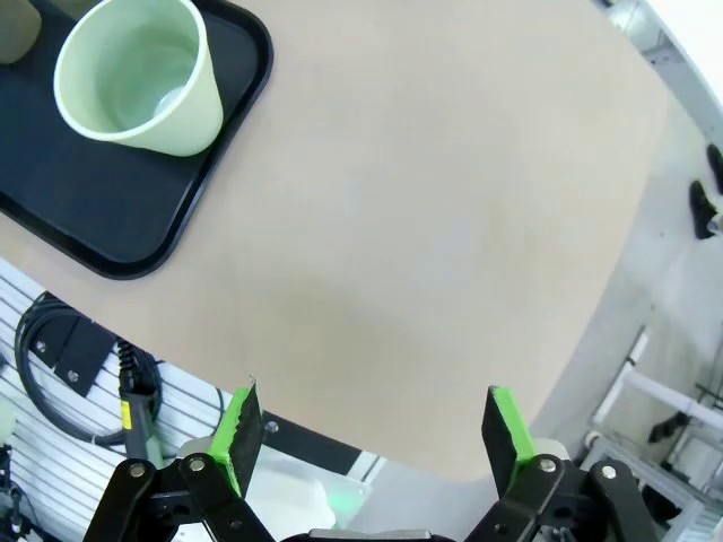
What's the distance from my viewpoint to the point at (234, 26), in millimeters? 302 millimeters
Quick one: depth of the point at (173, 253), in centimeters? 33.1 centimeters
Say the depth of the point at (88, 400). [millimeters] 466 millimeters
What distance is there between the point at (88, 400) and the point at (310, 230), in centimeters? 41.2 centimeters
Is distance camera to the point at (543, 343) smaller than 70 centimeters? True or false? true
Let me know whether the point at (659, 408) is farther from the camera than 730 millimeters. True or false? true
